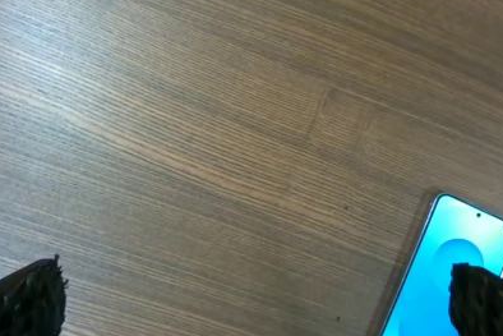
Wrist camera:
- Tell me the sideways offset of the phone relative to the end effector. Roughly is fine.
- 6 inches to the right, approximately.
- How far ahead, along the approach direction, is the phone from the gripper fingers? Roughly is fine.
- 7 inches along the approach axis.
